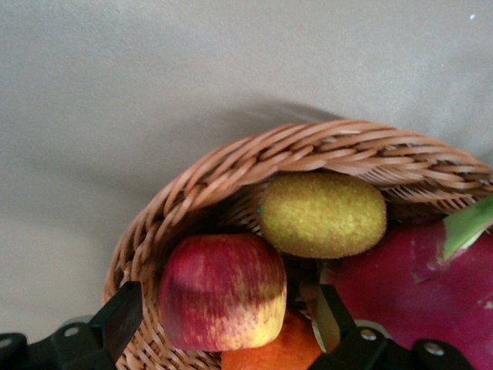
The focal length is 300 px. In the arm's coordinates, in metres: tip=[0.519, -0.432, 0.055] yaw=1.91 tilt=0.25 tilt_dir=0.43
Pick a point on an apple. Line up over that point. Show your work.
Apple: at (224, 291)
Going straight down, the gripper lands at: (230, 301)
Offset right in the picture ≈ -0.001 m
Offset up in the picture ≈ 0.021 m
Picture right, in the arm's axes = (cos(yaw), sin(yaw)) = (cos(1.91), sin(1.91)) = (-0.333, 0.943)
Picture up, in the arm's axes = (-sin(yaw), cos(yaw)) = (-0.943, -0.333)
Move = offset right × picture right + offset up × picture up = -0.001 × (-0.333, 0.943) + 0.021 × (-0.943, -0.333) = (-0.019, -0.008) m
Target = tip + move = (0.519, -0.432) + (-0.019, -0.008) = (0.500, -0.440) m
Length of the move = √((-0.019)² + (-0.008)²) = 0.021 m
Lined up to begin with (within 0.02 m)? 0.021 ≥ 0.02, so no
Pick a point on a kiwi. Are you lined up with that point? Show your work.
Kiwi: at (323, 213)
Going straight down, the gripper lands at: (230, 301)
Offset right in the picture ≈ 0.046 m
Offset up in the picture ≈ 0.054 m
Picture right, in the arm's axes = (cos(yaw), sin(yaw)) = (cos(1.91), sin(1.91)) = (-0.333, 0.943)
Picture up, in the arm's axes = (-sin(yaw), cos(yaw)) = (-0.943, -0.333)
Move = offset right × picture right + offset up × picture up = 0.046 × (-0.333, 0.943) + 0.054 × (-0.943, -0.333) = (-0.066, 0.025) m
Target = tip + move = (0.519, -0.432) + (-0.066, 0.025) = (0.453, -0.407) m
Length of the move = √((-0.066)² + 0.025²) = 0.071 m
Lined up (within 0.02 m)? 0.071 ≥ 0.02, so no
